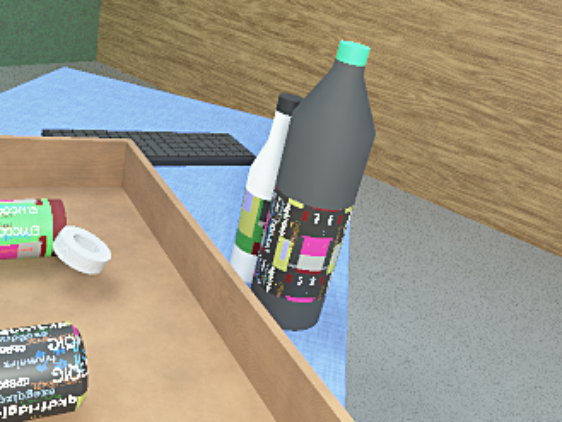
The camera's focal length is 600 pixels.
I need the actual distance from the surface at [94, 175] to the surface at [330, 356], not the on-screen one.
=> approx. 45.0 cm
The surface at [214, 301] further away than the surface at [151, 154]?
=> nope
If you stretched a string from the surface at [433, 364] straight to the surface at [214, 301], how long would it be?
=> approx. 168.5 cm
